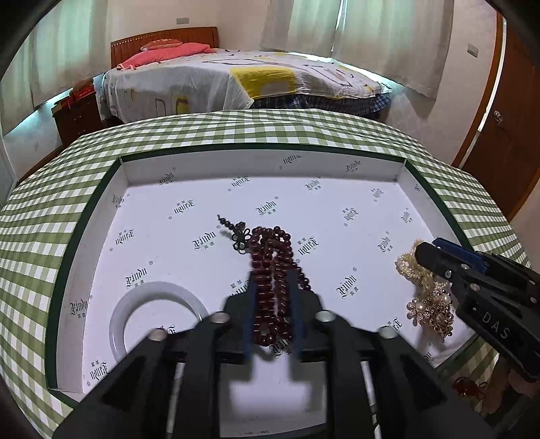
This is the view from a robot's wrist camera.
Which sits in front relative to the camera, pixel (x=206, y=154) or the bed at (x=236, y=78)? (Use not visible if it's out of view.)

Between pixel (x=206, y=154) and the bed at (x=236, y=78), the one that comes first in depth is pixel (x=206, y=154).

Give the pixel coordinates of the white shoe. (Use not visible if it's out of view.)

not visible

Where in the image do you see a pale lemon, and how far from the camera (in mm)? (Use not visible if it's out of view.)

not visible

